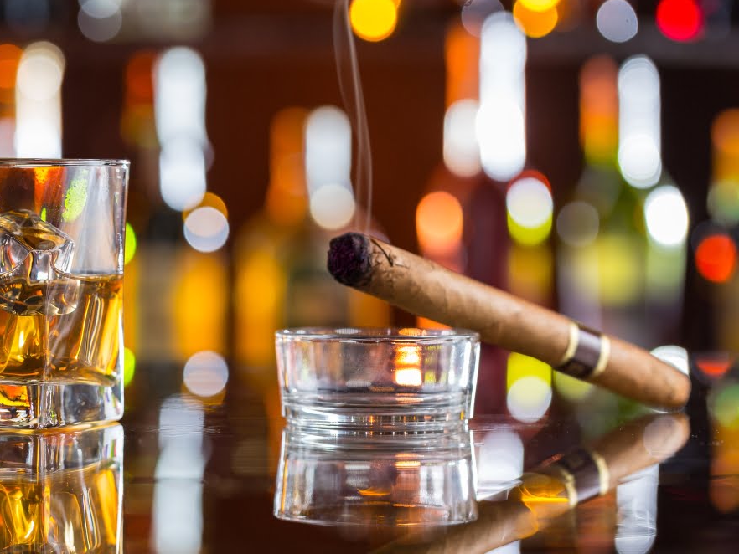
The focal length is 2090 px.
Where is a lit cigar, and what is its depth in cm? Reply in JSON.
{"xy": [504, 320], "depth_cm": 73.4}
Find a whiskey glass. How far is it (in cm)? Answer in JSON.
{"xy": [3, 291], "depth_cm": 68.4}
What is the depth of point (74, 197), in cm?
69.9
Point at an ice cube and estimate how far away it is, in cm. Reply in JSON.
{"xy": [21, 265], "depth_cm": 67.9}
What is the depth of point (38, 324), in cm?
68.8
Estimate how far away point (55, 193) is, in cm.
69.4
